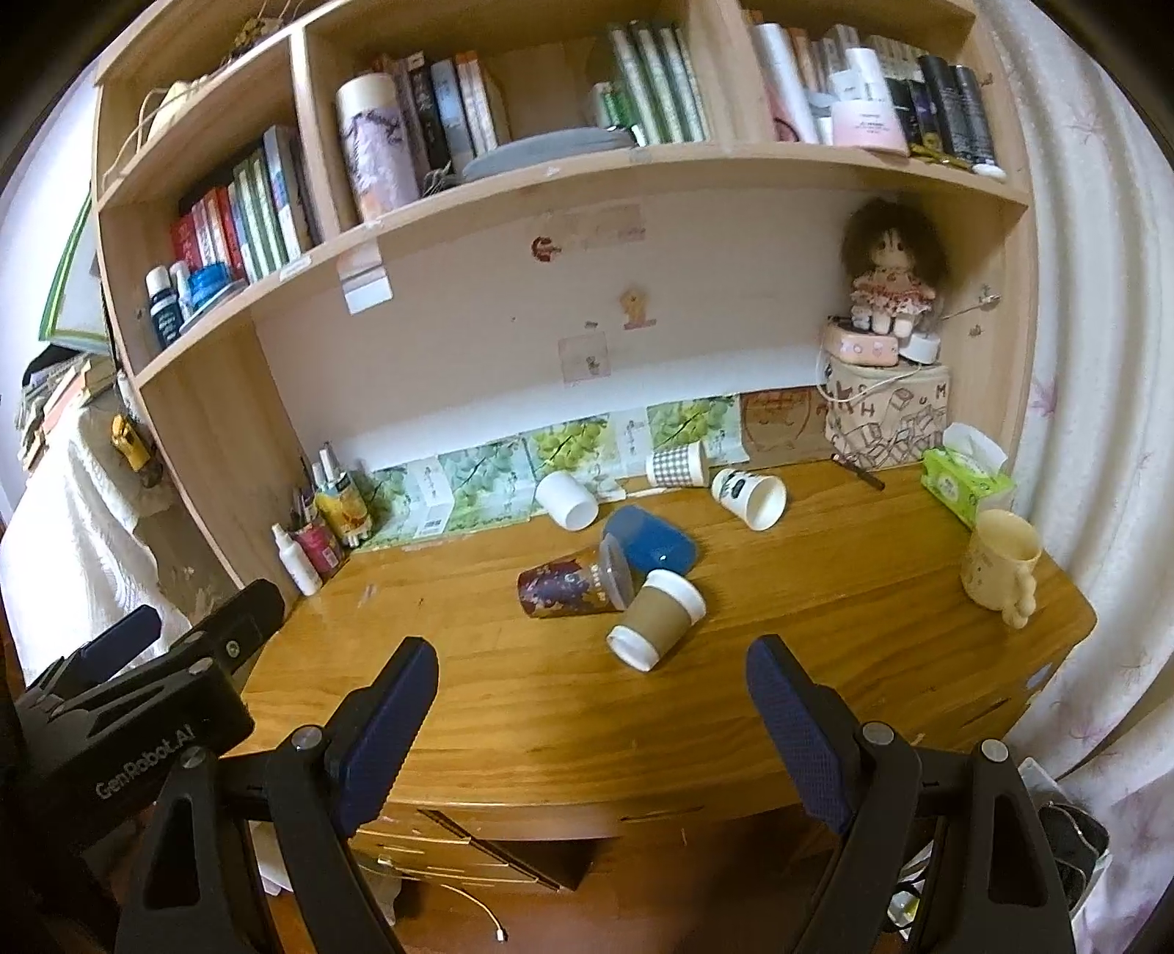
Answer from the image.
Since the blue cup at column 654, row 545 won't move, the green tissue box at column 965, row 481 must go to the left in the image to meet it.
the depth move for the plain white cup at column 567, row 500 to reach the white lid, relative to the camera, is closer
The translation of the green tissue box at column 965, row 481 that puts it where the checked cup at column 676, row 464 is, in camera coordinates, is 37 centimeters left, 3 centimeters up and 21 centimeters forward.
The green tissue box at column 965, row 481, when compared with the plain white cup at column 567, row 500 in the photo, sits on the right.
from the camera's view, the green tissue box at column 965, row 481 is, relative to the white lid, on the right.
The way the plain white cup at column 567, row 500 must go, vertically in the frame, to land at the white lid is down.
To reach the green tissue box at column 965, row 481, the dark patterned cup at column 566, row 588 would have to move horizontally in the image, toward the right.
